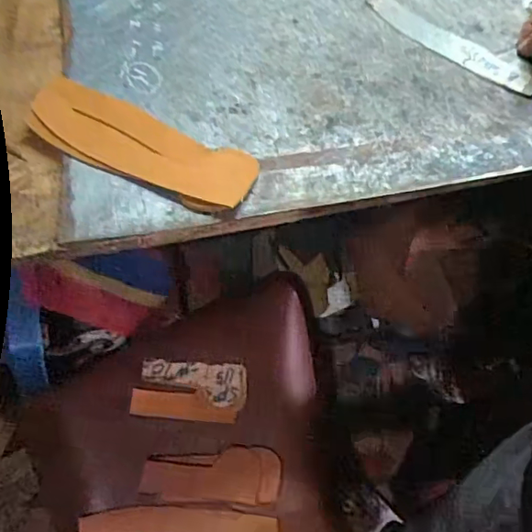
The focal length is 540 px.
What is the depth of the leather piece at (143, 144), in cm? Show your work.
Endpoints: (33, 101), (248, 192)
Real size ~ 20.6 cm
Size in pixels = sqrt((248 - 33)**2 + (192 - 101)**2) = 233 px
Distance from the camera = focal length * real size / size in pixels = 540 * 20.6 / 233 = 47.7 cm
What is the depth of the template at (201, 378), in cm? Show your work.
Endpoints: (142, 380), (247, 386)
Real size ~ 12.9 cm
Size in pixels = sqrt((247 - 142)**2 + (386 - 380)**2) = 105 px
Distance from the camera = focal length * real size / size in pixels = 540 * 12.9 / 105 = 66.3 cm
